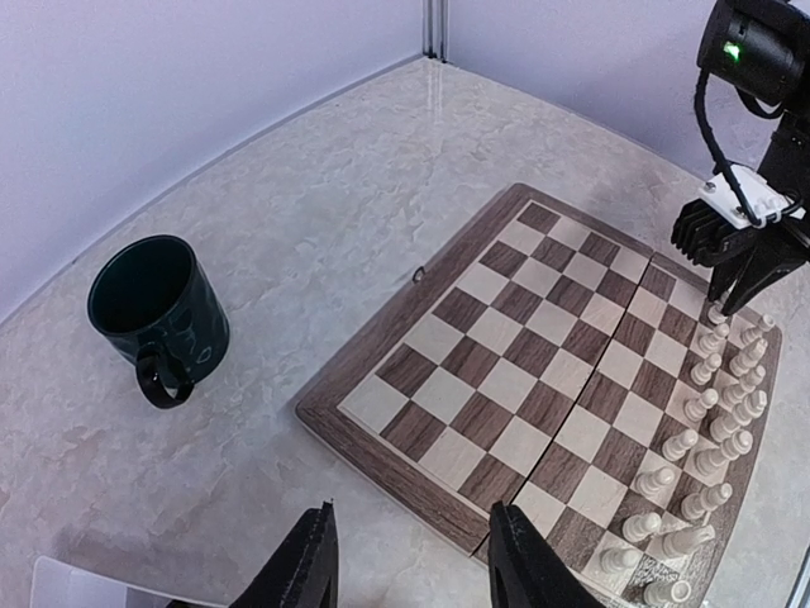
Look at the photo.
**Question:** How far is the small green light laterally from where the fingertips are (millimetres)?
**Answer:** Probably 189 millimeters right.

**Question:** Say how far the tool tip is from the dark mug. Answer in millimetres.
**Answer:** 306 millimeters, roughly.

**Question:** how much left or right till im lined up with the pawn at (676, 446)
Answer in millimetres.
**Answer:** That's 168 millimeters right.

**Question:** Vertical offset of the small green light w.r.t. gripper axis, end-effector frame. Answer in millimetres.
**Answer:** Target offset 140 millimeters up.

